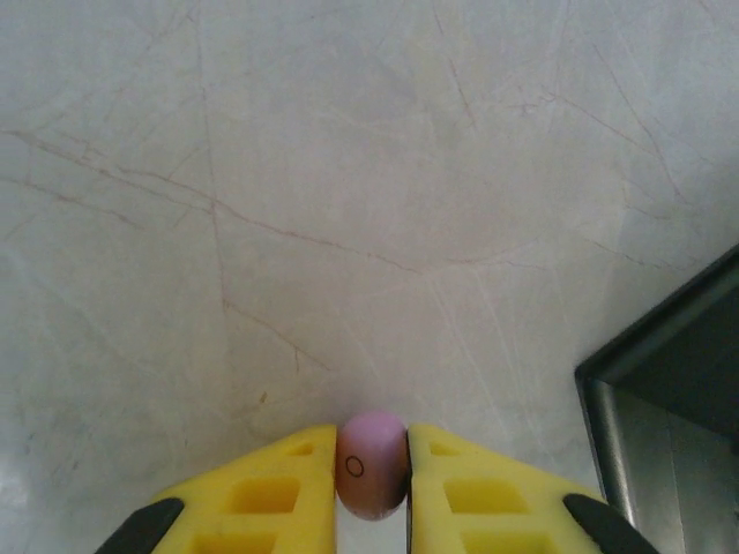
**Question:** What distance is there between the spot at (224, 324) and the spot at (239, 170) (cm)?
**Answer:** 2.8 cm

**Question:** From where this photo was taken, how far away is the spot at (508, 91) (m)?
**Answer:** 0.100 m

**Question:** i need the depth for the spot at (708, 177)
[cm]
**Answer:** 13.9 cm

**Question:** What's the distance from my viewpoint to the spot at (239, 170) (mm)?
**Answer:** 79 mm

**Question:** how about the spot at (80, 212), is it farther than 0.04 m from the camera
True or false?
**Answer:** true

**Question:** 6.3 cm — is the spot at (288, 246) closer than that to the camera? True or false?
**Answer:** false

